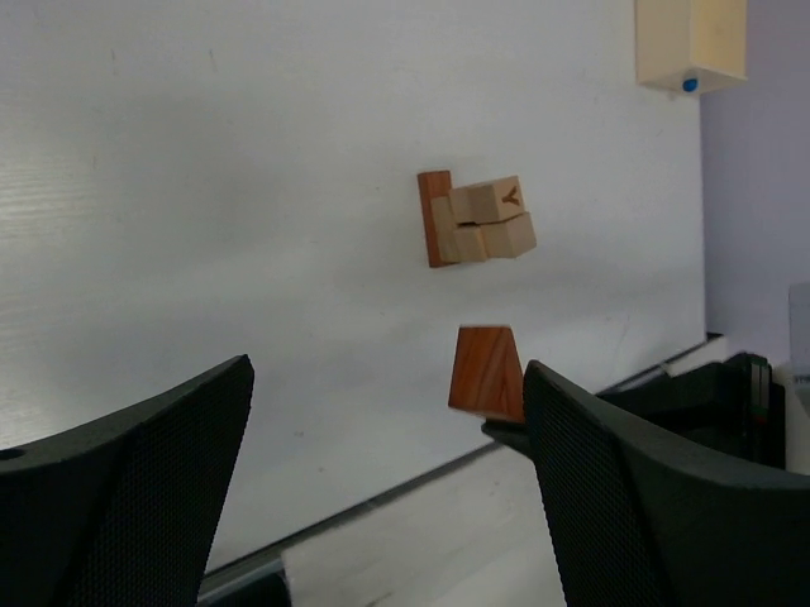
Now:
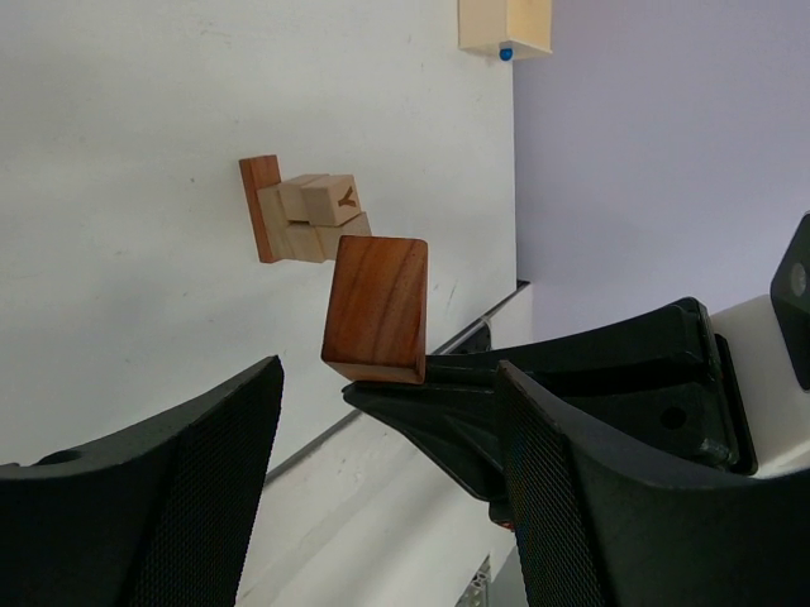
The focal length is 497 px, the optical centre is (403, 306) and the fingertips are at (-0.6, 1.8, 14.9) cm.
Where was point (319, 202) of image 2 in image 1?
[484, 200]
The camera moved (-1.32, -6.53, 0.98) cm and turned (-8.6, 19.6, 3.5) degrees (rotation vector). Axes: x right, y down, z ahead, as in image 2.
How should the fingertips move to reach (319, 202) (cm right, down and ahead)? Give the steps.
Match in image 1: (484, 200)
Lens distortion: small
With the camera's turn undone = (484, 200) rotated by (8.6, -19.6, -3.5) degrees = (302, 118)
Shift in y = 118 - 202 = -84 px
Pixels from centre = 118 - 306 = -188 px
Depth = (focal length × move down - pixels from centre × move ahead) / shift = (497 × (-6.53) - (-188) × 0.98) / (-84) = (-3245.41 - (-184.24)) / (-84) = -3061.17 / (-84) = 36.4 cm
Right of the camera = (x - centre x) × depth / focal length = (319 - 403) × 36.4 / 497 = -6.2 cm
Down from the camera = (y - centre y) × depth / focal length = (202 - 306) × 36.4 / 497 = -7.6 cm
Offset = (right, down, depth) - fingertips = (-6.2, -7.6, 36.4) - (-0.6, 1.8, 14.9) = (-5.6, -9.4, 21.5) cm
Is that point where the fingertips would close? no
